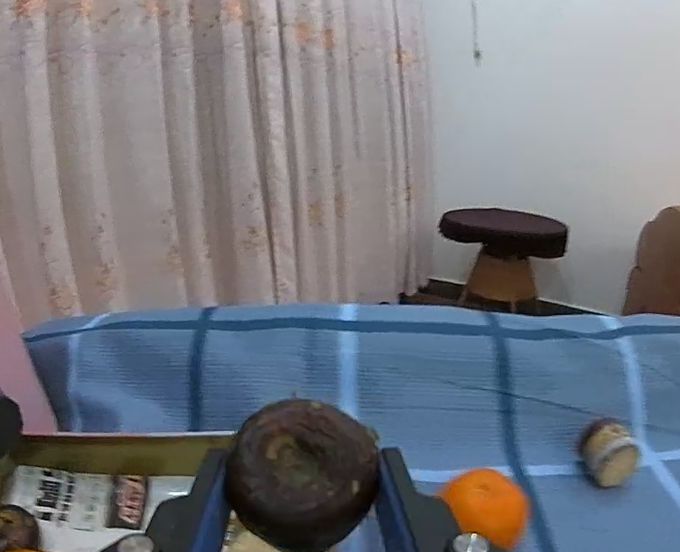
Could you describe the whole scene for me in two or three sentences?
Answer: A gripper holds a dark, round, fruit-like object above a blue checked cloth, with a bright orange fruit and a small brown and tan object lying nearby. At the lower left is a box with printed paper in it. Behind are a pale flowered curtain, a white wall and a stool with a dark round top.
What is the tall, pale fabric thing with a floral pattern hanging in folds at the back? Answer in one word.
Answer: Curtain
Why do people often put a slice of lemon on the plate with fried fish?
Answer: Squeezing the lemon over the fish adds a fresh, sour taste that balances the oiliness.
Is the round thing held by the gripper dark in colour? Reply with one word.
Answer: Yes
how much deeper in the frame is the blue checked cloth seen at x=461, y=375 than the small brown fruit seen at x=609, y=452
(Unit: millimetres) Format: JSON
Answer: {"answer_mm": 73}
